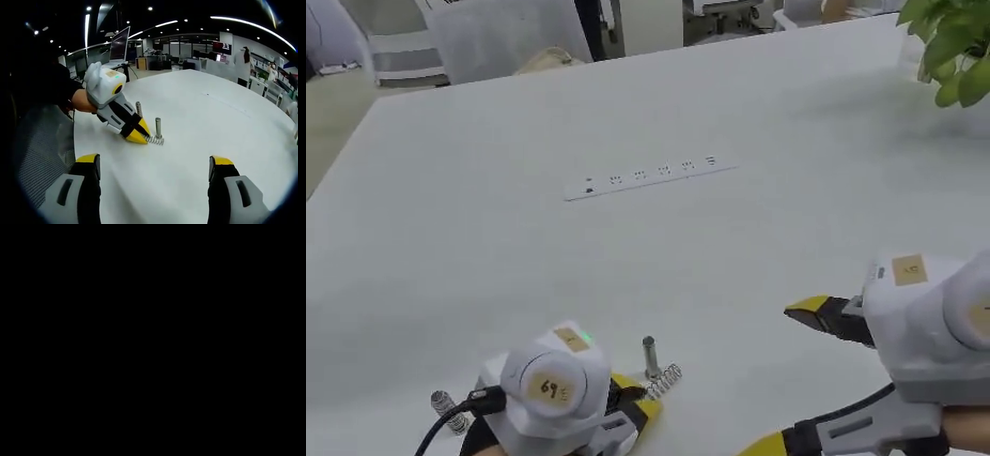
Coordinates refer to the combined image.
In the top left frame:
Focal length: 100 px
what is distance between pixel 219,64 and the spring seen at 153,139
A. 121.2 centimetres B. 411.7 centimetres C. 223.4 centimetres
A

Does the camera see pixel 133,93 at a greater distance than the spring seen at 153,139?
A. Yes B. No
A

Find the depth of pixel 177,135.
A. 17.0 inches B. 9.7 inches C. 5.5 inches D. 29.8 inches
B

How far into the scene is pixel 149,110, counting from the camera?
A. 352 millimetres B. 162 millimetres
A

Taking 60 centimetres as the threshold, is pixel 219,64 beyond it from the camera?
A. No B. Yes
B

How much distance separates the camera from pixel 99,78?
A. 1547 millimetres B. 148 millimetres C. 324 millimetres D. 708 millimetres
B

